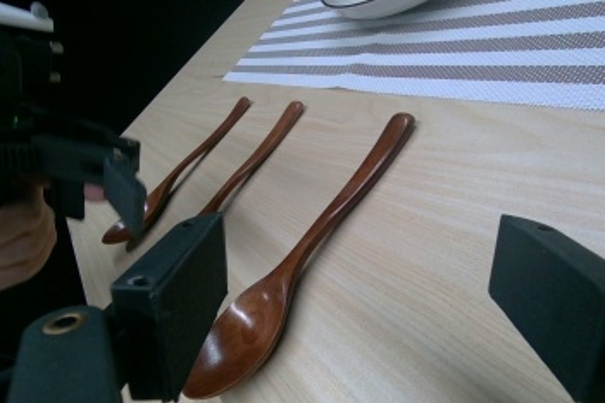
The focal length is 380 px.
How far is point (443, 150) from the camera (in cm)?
19.1
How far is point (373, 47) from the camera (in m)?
0.29
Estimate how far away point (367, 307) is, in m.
0.16
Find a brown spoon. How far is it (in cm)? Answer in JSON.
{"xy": [245, 333], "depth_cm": 18.1}
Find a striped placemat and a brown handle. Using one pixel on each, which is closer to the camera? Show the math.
Striped placemat: at (562, 54), depth ≈ 18.3 cm
Brown handle: at (399, 128), depth ≈ 21.1 cm
Depths: 18.3 < 21.1
Closer: striped placemat
